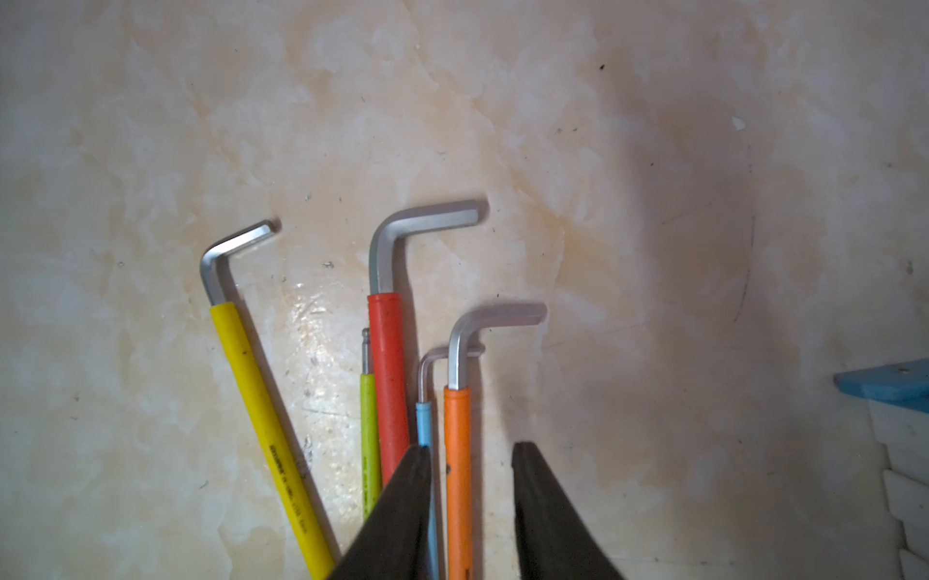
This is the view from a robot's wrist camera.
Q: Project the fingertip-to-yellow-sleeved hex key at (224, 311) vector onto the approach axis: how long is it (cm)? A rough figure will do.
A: 6 cm
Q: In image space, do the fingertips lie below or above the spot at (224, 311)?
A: below
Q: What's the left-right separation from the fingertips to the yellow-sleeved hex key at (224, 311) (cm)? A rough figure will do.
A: left: 11 cm
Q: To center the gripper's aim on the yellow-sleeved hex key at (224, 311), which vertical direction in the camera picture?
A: up
